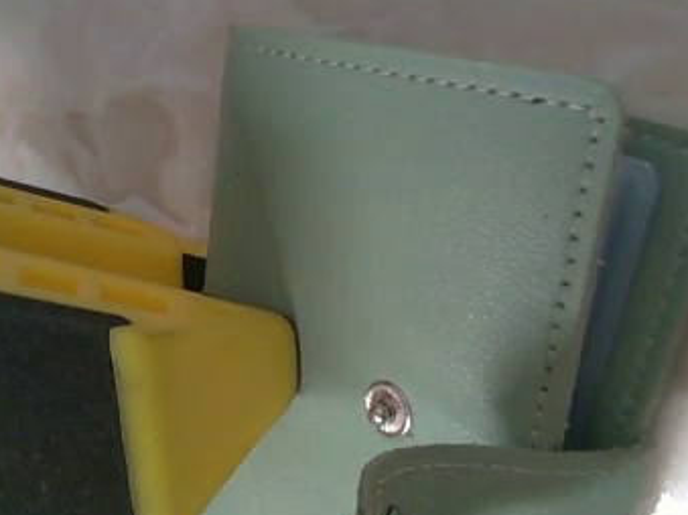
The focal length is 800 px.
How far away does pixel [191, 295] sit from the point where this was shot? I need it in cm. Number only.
12.5
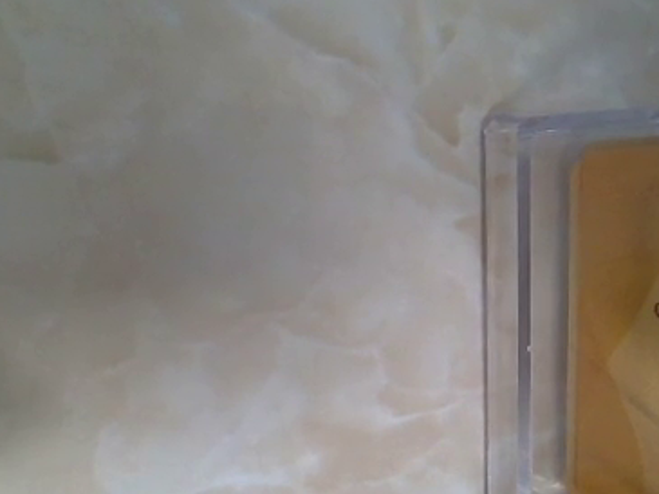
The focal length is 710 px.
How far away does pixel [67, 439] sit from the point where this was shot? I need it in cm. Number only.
11.4
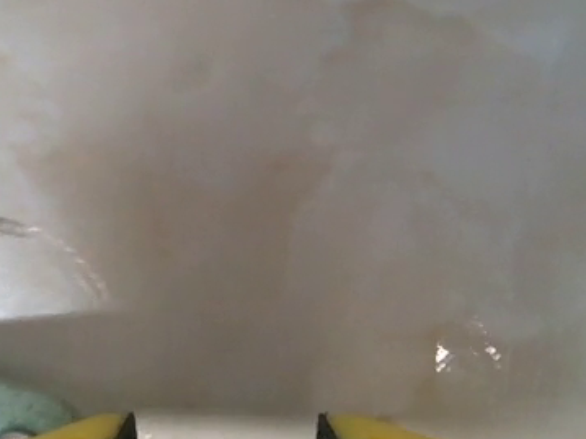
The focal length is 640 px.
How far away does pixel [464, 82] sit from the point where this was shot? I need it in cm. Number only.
9.1
